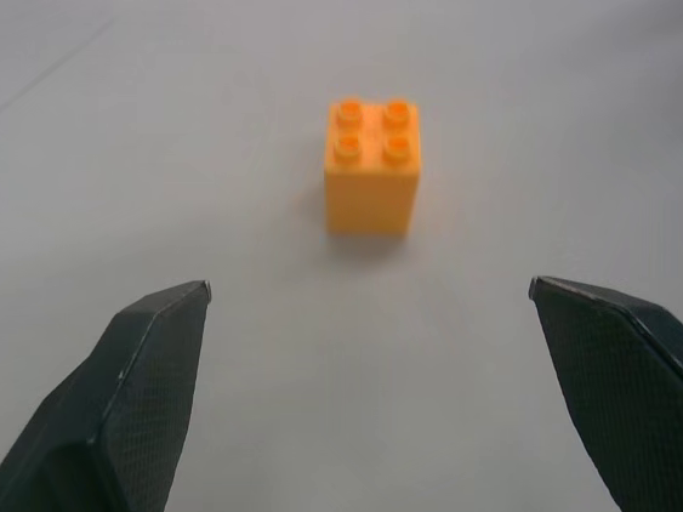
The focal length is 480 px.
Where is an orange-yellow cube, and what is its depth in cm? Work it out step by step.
Location: (371, 152)
Endpoints: (370, 233), (374, 103)
Span in pixels = √((374 − 370)² + (233 − 103)²) = 130 px
True span ≈ 4.6 cm
Depth = focal length × true span ÷ span in pixels = 480 × 4.6 ÷ 130 = 17.0 cm
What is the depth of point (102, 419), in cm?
5.7
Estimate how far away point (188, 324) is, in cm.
8.7
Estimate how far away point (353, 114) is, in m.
0.16
